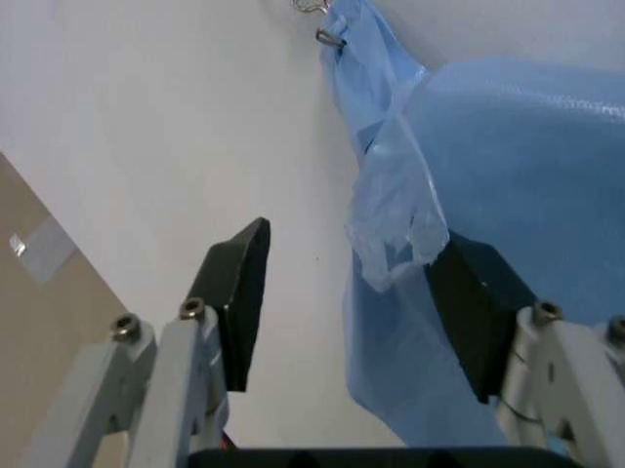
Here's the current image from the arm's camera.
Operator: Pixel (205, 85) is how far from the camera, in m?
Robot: Pixel (205, 85) sits about 0.247 metres away.
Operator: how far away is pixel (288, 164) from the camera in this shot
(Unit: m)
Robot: Around 0.234 metres.
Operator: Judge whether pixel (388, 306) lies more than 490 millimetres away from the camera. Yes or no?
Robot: No.
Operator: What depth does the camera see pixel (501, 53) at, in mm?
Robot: It's roughly 131 millimetres from the lens.
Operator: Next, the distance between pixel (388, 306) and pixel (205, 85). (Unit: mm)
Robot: About 186 millimetres.
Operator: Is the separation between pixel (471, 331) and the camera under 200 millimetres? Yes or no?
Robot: Yes.
